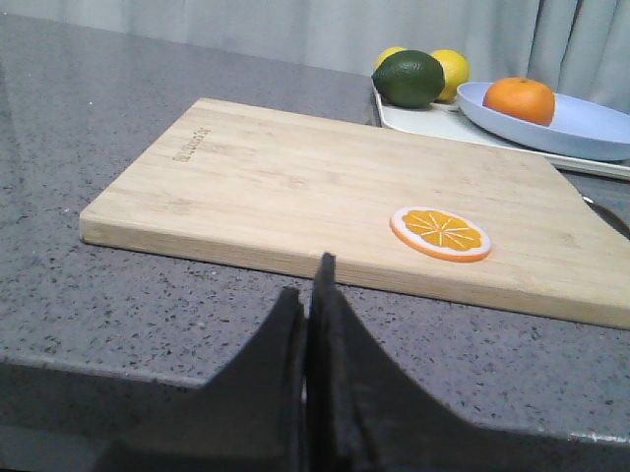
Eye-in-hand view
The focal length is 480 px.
Is the spot at pixel column 446, row 390 further away from the camera than the spot at pixel column 407, row 310?
Nope
Estimate how far from the lens the spot at pixel column 319, row 130 is. I need it in m.
Around 0.429 metres
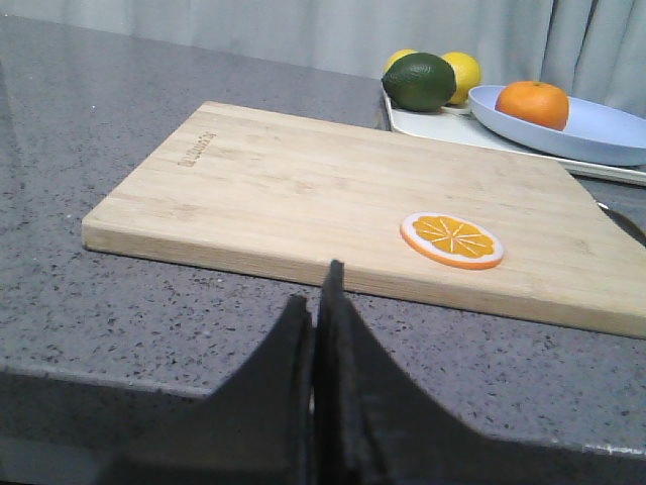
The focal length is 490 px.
Is the spot at pixel column 106, row 371 further away from the camera than the spot at pixel column 198, row 168?
Nope
Estimate how far from the lens the spot at pixel column 124, row 122 is. I need it in m.
Around 0.424 metres
